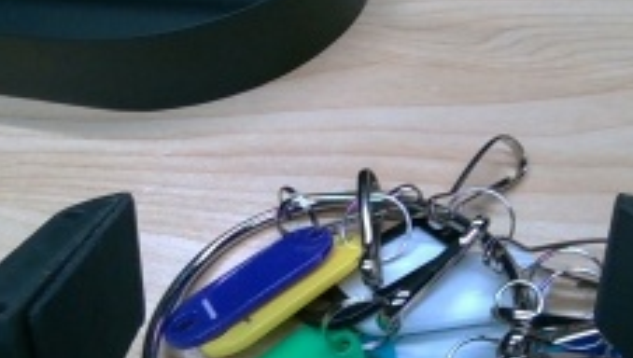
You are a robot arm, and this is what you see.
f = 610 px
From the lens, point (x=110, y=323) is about 3.3 inches away.
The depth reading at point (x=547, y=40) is 8.3 inches.
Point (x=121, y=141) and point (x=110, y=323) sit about 5.2 inches from each other.
